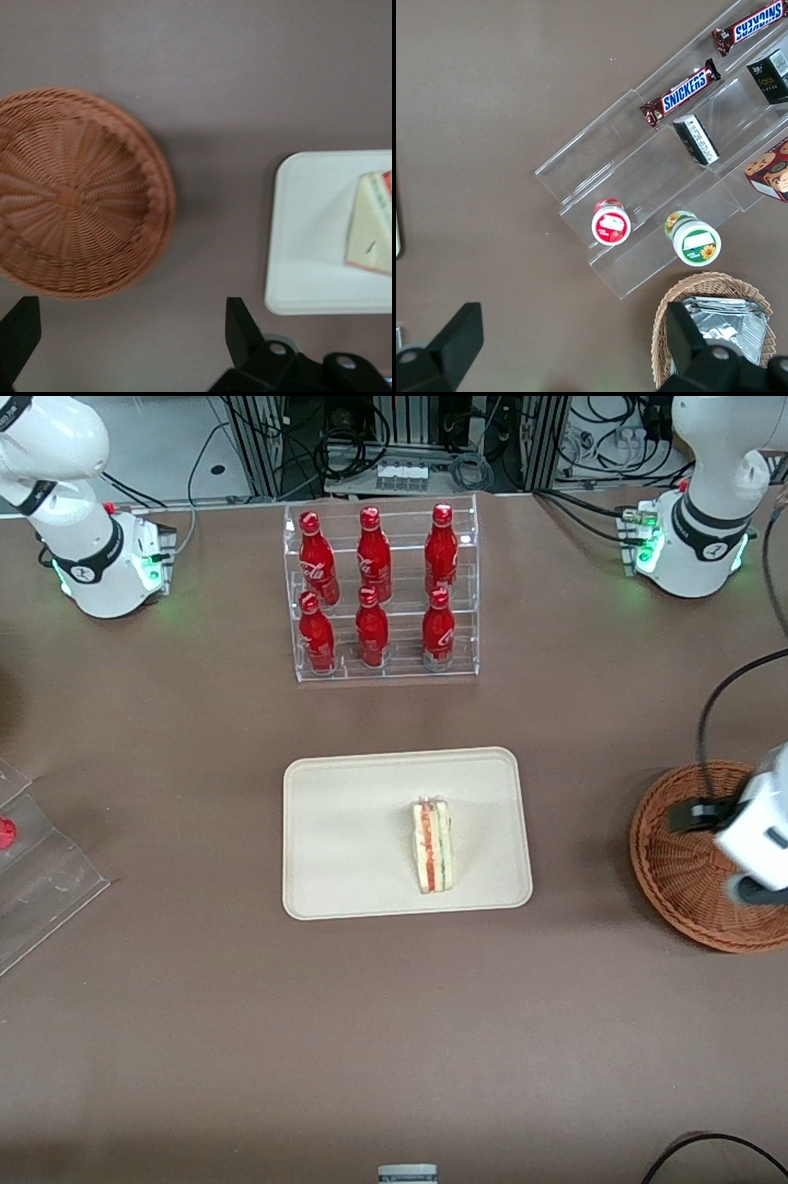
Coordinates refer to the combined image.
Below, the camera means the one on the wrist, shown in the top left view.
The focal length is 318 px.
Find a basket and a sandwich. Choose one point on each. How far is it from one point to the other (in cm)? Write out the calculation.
Basket: pixel (63, 192), depth ≈ 45.1 cm
Sandwich: pixel (385, 225), depth ≈ 40.4 cm
Offset across the image ≈ 42.9 cm
Depth offset = 45.1 − 40.4 = 4.7 cm
Total distance = √(offset across the image² + depth offset²) = √(42.9² + 4.7²) = 43.2 cm
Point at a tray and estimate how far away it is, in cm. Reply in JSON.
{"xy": [304, 245], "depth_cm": 48.0}
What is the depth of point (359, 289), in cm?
50.4
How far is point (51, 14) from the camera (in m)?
0.387
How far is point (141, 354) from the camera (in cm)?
56.2
